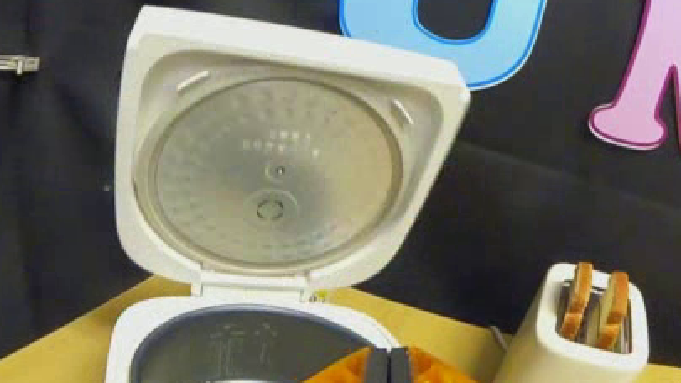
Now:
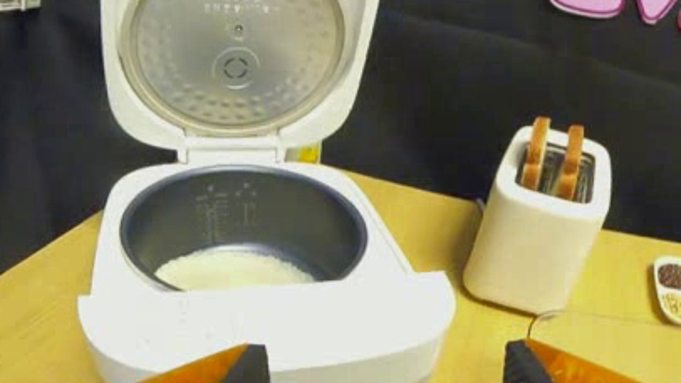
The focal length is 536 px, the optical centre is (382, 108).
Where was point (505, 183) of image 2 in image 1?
[544, 331]
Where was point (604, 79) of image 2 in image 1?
[637, 212]
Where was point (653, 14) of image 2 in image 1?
out of view
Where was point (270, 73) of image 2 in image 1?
[309, 217]
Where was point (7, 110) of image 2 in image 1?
out of view
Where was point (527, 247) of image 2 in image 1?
out of view
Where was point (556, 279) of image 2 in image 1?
out of view
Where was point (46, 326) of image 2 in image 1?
out of view
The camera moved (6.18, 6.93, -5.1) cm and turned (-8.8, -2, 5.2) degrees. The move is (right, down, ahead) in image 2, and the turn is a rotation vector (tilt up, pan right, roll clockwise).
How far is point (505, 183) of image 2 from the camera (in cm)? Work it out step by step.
Match in image 1: (544, 331)
Lens distortion: too large to triangulate
Estimated depth ≈ 50.5 cm
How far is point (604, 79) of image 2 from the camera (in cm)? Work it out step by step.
Match in image 1: (637, 212)
Lens distortion: too large to triangulate
Estimated depth ≈ 70.2 cm
